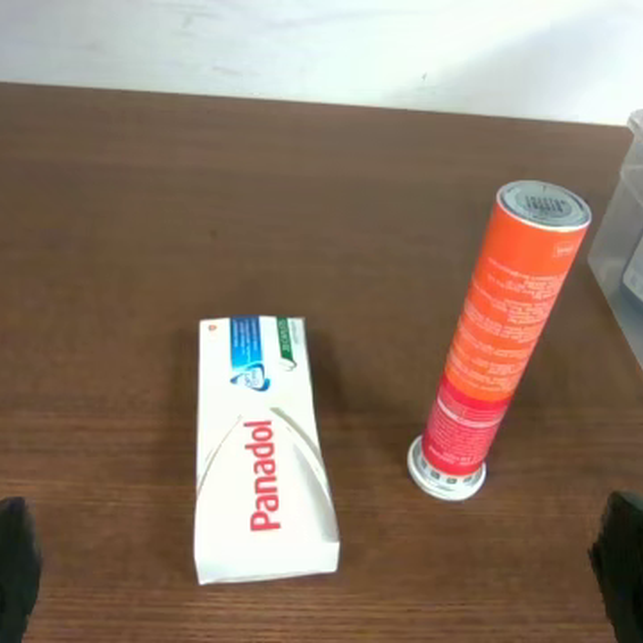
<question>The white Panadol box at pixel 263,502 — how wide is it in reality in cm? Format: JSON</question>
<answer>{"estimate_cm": 4.7}</answer>
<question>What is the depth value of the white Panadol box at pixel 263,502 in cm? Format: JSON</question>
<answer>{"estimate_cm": 21.1}</answer>
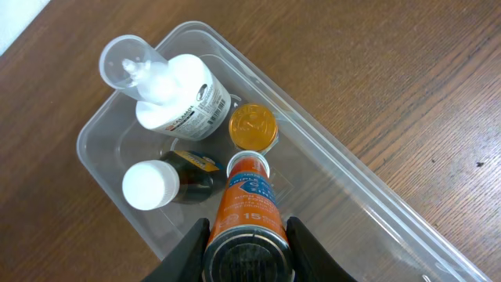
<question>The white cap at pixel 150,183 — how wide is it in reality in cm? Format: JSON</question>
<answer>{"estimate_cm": 3.4}</answer>
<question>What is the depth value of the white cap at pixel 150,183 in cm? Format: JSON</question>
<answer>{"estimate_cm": 15.5}</answer>
